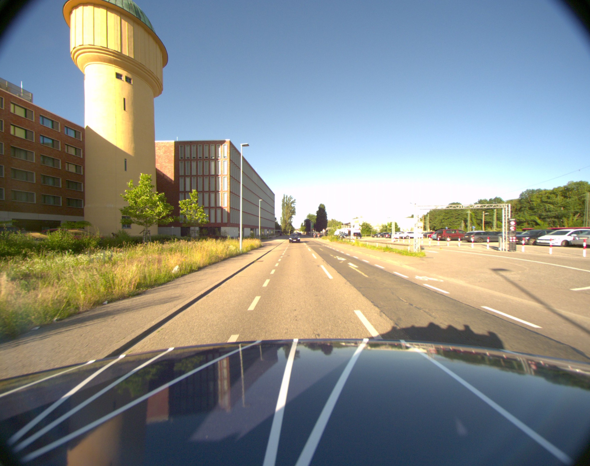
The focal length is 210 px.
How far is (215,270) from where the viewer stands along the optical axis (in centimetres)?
952

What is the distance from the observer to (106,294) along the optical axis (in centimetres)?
520

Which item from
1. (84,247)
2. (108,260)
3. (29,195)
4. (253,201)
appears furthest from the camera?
(253,201)

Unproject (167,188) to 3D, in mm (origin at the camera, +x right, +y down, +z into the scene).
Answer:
(-28021, -10228, 45088)

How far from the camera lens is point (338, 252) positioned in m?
18.6

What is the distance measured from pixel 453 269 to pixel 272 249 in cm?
1614

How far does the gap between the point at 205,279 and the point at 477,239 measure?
3237 centimetres

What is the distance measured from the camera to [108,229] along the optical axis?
29.5m

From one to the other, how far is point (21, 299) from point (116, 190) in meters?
32.8

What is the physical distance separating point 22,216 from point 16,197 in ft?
28.2

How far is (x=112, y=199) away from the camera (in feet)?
97.3

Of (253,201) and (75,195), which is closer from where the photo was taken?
(75,195)

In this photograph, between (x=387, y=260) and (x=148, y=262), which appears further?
(x=387, y=260)

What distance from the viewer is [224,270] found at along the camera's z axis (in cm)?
970

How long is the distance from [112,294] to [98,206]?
3401cm

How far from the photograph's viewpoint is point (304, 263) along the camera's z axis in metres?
11.8

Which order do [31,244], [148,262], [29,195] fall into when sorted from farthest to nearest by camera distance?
[29,195] → [31,244] → [148,262]

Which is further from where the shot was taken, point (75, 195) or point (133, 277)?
point (75, 195)

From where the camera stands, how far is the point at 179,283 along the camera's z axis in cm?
708

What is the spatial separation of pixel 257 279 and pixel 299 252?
1077 centimetres

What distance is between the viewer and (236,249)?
1541 centimetres

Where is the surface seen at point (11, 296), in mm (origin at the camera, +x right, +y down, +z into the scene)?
(-6463, 1378, 4707)

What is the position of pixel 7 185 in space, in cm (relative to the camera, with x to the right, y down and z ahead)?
(-3882, -674, 2785)
